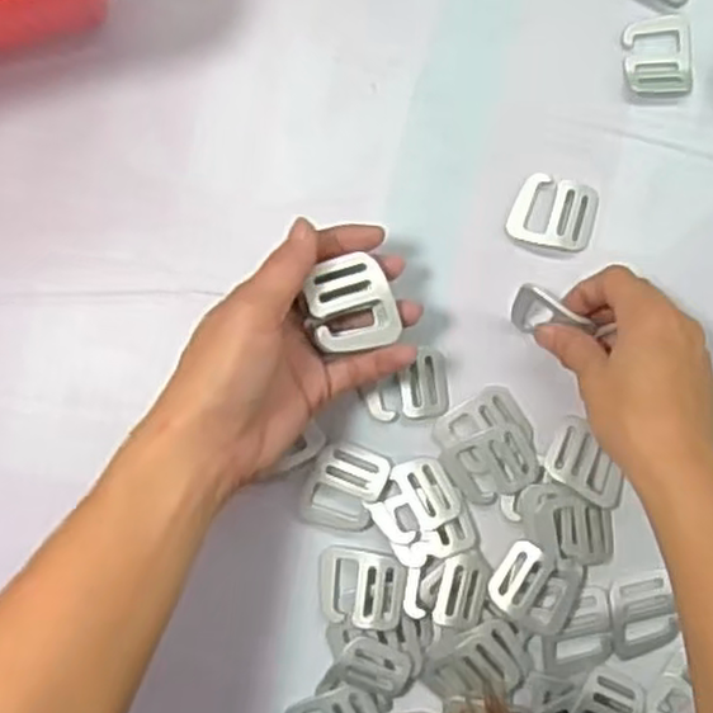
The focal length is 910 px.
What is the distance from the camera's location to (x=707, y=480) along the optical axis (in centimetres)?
38.1

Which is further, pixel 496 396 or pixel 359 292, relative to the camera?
pixel 496 396

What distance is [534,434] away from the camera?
492mm

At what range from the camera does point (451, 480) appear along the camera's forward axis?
492mm

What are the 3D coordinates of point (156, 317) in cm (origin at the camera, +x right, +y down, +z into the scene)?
(-10.3, -2.1, 49.1)

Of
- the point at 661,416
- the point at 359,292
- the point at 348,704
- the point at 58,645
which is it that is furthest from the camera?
the point at 348,704

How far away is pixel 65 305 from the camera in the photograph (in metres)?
0.490

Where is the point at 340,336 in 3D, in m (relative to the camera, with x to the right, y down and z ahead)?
(-0.007, -0.009, 0.433)

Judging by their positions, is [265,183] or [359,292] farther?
[265,183]

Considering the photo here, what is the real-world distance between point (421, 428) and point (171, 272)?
0.512 feet

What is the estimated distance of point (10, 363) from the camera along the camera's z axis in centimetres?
48.9

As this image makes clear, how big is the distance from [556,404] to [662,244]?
114 millimetres

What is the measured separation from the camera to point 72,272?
49.1 cm

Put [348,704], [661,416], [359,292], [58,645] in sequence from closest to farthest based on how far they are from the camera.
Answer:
[58,645]
[661,416]
[359,292]
[348,704]

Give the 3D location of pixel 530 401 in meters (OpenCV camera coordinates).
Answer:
(0.096, 0.025, 0.494)

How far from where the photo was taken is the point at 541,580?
19.11 inches

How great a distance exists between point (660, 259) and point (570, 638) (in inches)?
8.71

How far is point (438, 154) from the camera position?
0.496 metres

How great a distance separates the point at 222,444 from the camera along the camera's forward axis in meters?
0.381

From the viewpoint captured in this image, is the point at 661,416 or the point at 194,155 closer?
the point at 661,416

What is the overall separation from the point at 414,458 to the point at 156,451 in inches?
6.43

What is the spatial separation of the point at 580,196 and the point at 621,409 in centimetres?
14.5

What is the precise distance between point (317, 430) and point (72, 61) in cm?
23.2
